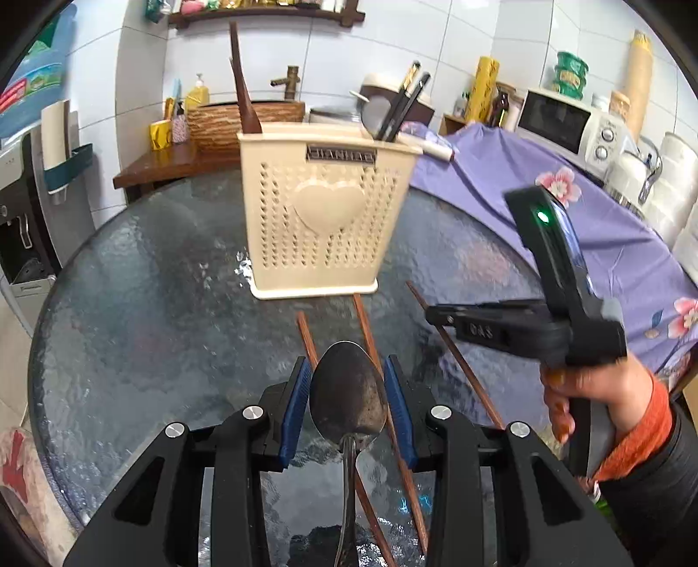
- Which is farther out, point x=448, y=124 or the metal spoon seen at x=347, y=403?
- point x=448, y=124
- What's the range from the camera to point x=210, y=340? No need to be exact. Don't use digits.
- two hundred eleven millimetres
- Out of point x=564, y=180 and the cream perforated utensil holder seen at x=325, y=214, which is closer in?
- the cream perforated utensil holder seen at x=325, y=214
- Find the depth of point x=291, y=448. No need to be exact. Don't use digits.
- seventy-four millimetres
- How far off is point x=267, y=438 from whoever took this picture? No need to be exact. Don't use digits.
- sixty-nine millimetres
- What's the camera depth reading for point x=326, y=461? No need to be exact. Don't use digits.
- one hundred fifty-seven millimetres
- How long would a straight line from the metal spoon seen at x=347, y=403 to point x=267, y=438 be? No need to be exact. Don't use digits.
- forty-eight millimetres
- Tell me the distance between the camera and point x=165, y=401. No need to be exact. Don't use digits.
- one hundred sixty millimetres
